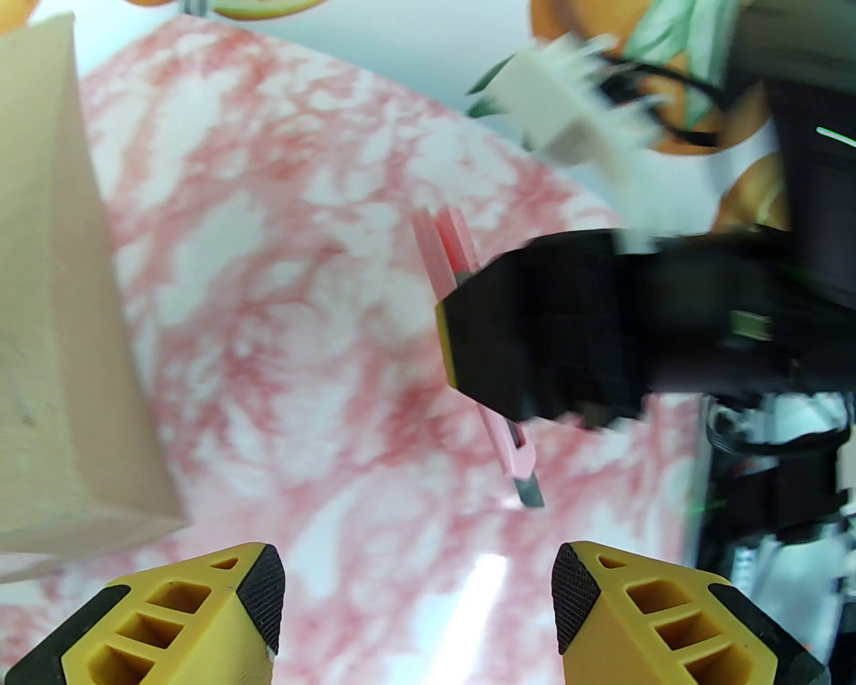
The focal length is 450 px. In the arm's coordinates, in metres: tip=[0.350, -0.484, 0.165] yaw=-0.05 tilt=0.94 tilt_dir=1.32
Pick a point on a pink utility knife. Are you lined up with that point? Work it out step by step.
Pink utility knife: at (517, 462)
Spot straight below the gripper: (319, 544)
Error right in the picture ≈ 0.091 m
Error up in the picture ≈ 0.041 m
Picture right, in the arm's axes = (cos(yaw), sin(yaw)) = (cos(-0.05), sin(-0.05)) = (0.999, -0.050)
Picture up, in the arm's axes = (-sin(yaw), cos(yaw)) = (0.050, 0.999)
Move = error right × picture right + error up × picture up = 0.091 × (0.999, -0.050) + 0.041 × (0.050, 0.999) = (0.093, 0.036) m
Target = tip + move = (0.350, -0.484) + (0.093, 0.036) = (0.443, -0.448) m
Distance to move = √(0.093² + 0.036²) = 0.100 m
Lined up (within 0.02 m)? 0.100 ≥ 0.02, so no
